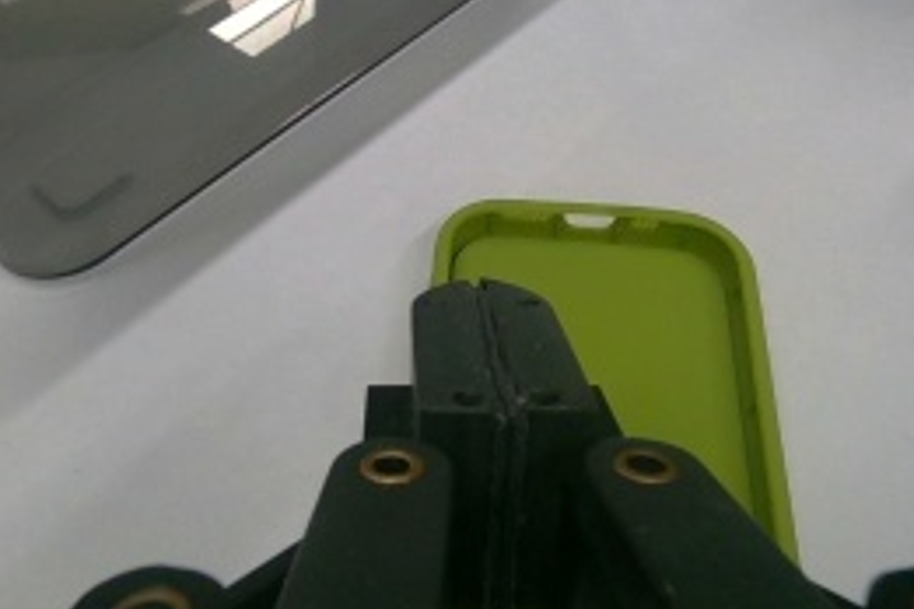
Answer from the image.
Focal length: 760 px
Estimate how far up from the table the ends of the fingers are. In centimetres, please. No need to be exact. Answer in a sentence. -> The drop is 6cm.
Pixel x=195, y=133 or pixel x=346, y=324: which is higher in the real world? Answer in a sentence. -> It's pixel x=195, y=133.
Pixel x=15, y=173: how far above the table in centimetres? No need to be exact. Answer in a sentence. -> Its height is 4cm.
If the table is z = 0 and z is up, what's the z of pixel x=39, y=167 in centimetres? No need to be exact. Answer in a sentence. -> It's 4cm up.
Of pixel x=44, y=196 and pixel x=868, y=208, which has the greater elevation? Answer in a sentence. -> It's pixel x=44, y=196.
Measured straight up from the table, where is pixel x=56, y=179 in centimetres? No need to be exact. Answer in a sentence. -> Its height is 3cm.
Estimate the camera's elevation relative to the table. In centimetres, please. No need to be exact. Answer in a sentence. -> The camera is at 16cm.
